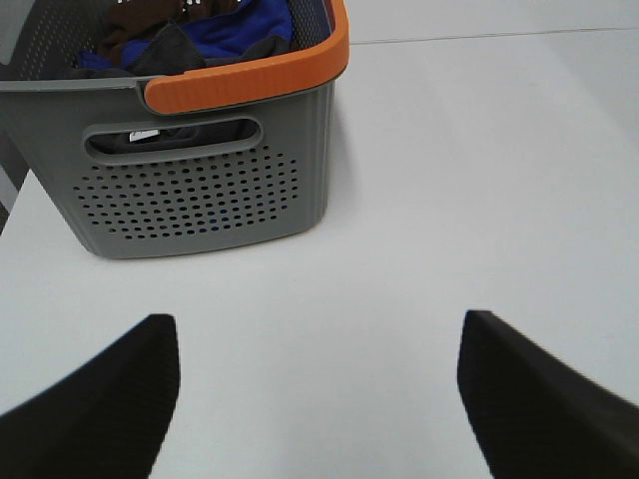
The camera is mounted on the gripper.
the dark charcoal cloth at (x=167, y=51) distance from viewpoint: 474 mm
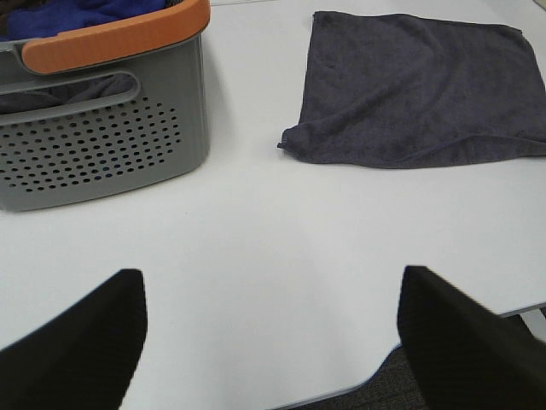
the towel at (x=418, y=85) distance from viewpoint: 569 mm
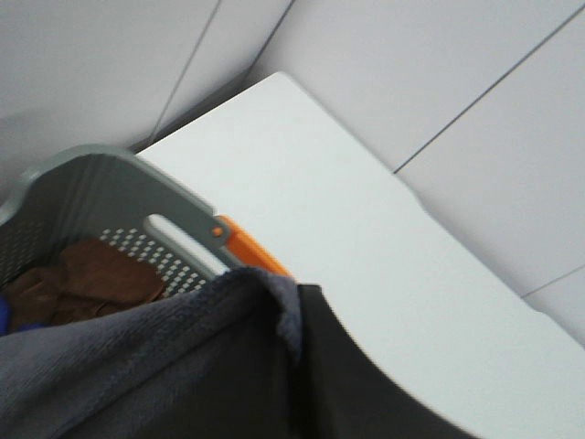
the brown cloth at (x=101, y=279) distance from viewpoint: 427 mm
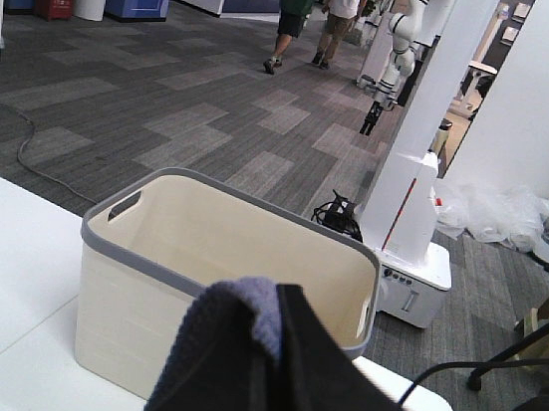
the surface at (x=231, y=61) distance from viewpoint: 5604 mm
